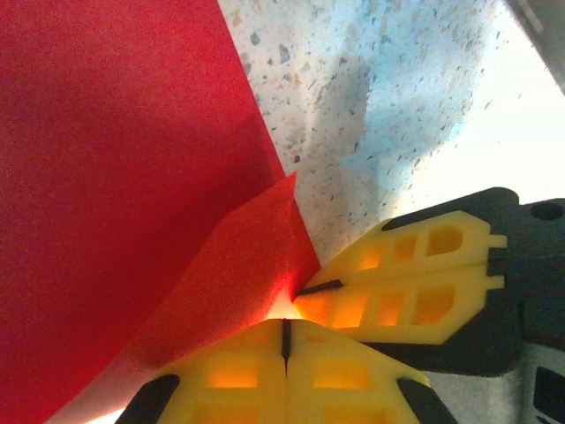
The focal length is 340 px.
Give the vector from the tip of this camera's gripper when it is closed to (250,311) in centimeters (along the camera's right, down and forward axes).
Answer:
(-1.1, -0.6, 0.6)

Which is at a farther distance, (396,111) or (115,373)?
(396,111)

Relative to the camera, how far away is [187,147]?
0.068 meters

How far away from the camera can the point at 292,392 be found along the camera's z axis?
0.189 feet

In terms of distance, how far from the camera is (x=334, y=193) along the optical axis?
0.104 m

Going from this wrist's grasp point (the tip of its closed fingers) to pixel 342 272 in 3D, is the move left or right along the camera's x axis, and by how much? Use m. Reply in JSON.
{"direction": "right", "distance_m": 0.017}

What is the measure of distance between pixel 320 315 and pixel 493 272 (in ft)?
0.159

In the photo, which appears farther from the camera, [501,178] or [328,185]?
[501,178]

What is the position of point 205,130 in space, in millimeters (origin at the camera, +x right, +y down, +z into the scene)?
(-15, -16, 69)

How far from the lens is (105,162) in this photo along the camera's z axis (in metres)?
0.060

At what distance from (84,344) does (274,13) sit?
0.078m

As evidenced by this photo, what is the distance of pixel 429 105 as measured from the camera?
0.372 ft

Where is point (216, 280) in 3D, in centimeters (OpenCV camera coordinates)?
(-1.6, 1.7, 8.5)

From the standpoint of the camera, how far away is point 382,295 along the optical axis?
0.090 meters

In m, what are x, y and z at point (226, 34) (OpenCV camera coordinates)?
(-0.010, -0.032, 0.062)

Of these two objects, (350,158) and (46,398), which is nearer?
(46,398)

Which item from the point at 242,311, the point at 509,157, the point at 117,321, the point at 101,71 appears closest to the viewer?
the point at 101,71

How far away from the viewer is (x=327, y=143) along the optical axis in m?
0.092

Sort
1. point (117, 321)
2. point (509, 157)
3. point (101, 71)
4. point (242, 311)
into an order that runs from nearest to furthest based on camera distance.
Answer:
1. point (101, 71)
2. point (117, 321)
3. point (242, 311)
4. point (509, 157)

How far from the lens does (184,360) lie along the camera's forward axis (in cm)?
6.7

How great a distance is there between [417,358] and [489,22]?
0.109 m

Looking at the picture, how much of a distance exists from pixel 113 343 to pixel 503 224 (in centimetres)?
9.5

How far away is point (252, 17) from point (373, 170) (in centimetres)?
6.3

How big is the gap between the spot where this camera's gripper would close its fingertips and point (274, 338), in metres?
0.017

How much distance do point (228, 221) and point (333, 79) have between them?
0.042 metres

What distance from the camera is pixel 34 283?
0.199 ft

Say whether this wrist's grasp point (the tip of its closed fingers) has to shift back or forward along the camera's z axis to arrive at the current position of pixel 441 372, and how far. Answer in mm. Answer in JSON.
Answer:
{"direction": "back", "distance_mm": 29}
